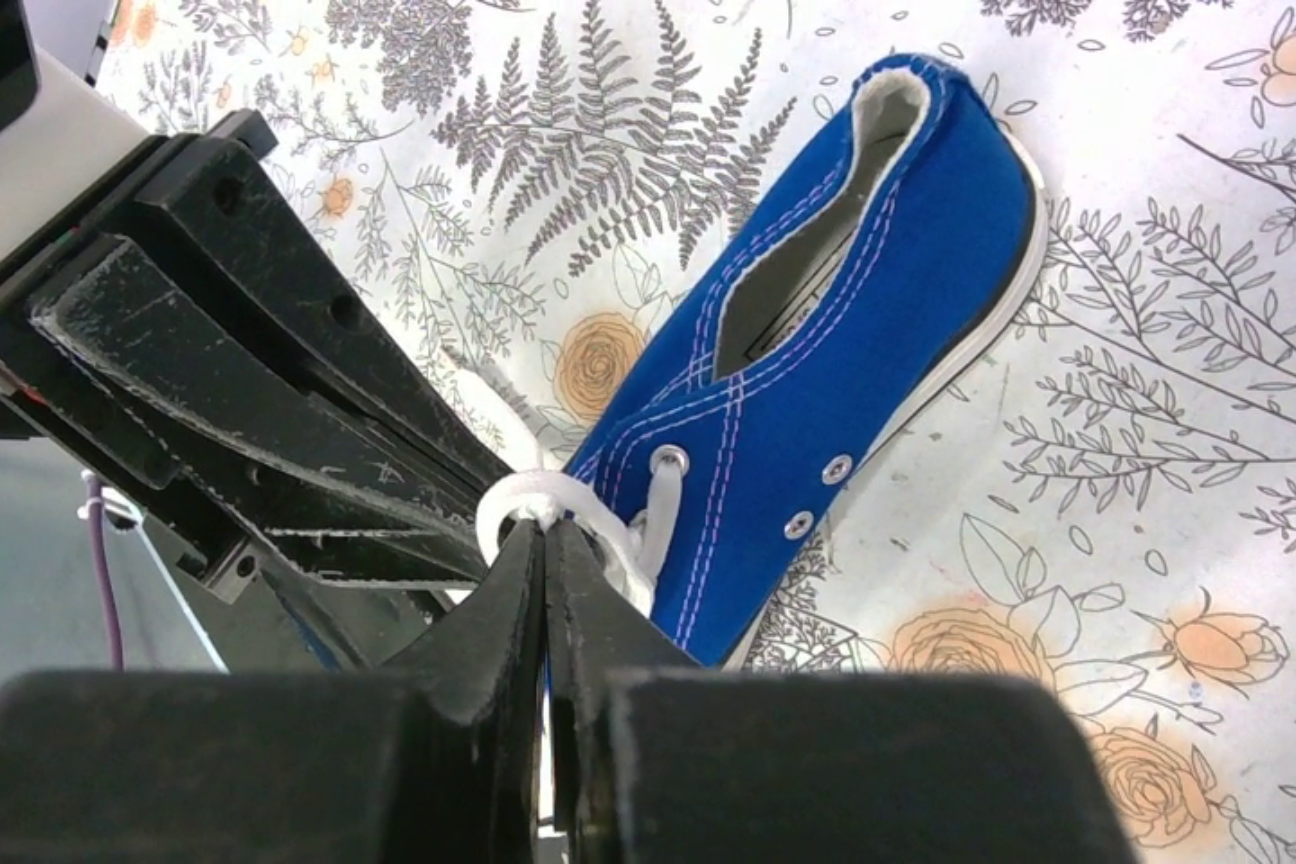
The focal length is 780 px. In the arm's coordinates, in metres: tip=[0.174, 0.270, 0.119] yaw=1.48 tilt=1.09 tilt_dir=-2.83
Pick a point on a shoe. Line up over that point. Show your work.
Shoe: pixel (864, 288)
Where the gripper would land: (667, 528)
Gap right in the picture ~ 0.044 m
Gap up in the picture ~ 0.054 m
Picture right, in the arm's axes = (cos(yaw), sin(yaw)) = (cos(1.48), sin(1.48)) = (0.091, 0.996)
Picture up, in the arm's axes = (-sin(yaw), cos(yaw)) = (-0.996, 0.091)
Move = gap right * picture right + gap up * picture up = 0.044 * (0.091, 0.996) + 0.054 * (-0.996, 0.091) = (-0.050, 0.049) m
Target = tip + move = (0.174, 0.270) + (-0.050, 0.049) = (0.124, 0.319) m
Distance to move = sqrt((-0.050)**2 + 0.049**2) = 0.070 m
Lined up to begin with (within 0.02 m)? 0.070 >= 0.02, so no
